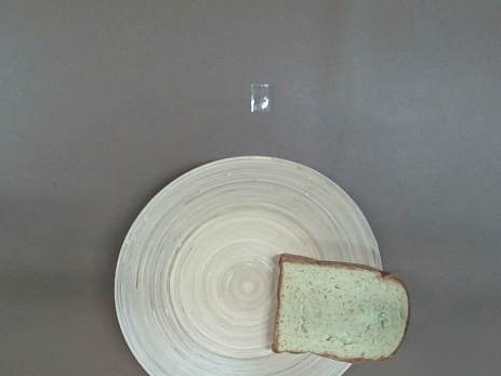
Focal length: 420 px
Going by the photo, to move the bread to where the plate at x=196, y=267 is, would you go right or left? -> left
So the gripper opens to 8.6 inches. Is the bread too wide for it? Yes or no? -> no
